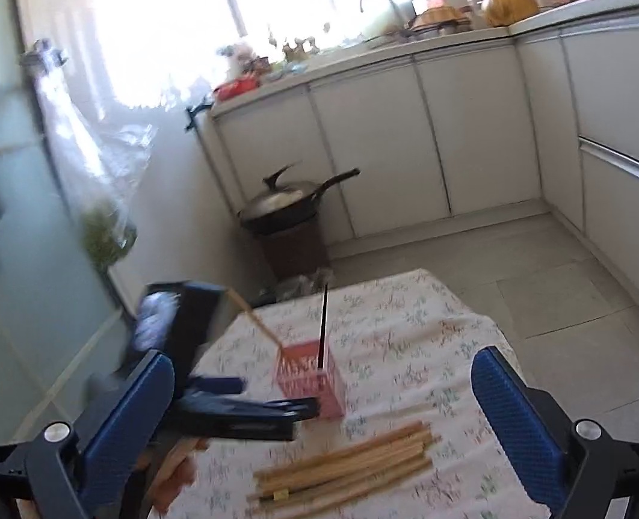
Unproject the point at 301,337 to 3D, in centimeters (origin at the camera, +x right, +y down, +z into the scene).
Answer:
(-3.4, 15.0, 70.7)

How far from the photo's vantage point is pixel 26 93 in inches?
18.21

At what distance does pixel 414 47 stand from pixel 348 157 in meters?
0.495

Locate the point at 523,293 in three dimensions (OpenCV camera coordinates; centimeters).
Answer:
(61.7, 10.5, 99.9)

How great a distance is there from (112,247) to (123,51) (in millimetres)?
726

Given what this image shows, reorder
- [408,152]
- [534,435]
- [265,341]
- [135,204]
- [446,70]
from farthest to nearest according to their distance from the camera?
[408,152] > [446,70] > [135,204] > [265,341] > [534,435]

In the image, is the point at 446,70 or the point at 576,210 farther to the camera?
the point at 446,70

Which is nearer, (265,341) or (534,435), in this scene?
(534,435)

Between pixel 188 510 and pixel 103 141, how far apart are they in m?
0.588

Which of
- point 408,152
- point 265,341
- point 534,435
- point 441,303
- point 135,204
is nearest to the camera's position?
point 534,435

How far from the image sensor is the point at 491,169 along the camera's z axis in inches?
51.33

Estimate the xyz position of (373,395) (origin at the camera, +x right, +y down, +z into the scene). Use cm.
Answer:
(8.0, 20.4, 52.6)

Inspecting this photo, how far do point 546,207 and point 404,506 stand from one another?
1.386 meters

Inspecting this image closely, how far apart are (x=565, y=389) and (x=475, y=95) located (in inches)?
40.92

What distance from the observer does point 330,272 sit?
1300mm

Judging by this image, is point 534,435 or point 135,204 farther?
point 135,204

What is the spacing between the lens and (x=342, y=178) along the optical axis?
1.109m

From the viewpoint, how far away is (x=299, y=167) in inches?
56.11

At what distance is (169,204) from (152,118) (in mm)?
275

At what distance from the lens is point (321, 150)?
1382 mm

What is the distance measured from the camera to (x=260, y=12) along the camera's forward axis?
5.619ft

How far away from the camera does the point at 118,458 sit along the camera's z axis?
0.073m

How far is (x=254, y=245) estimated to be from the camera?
4.316ft
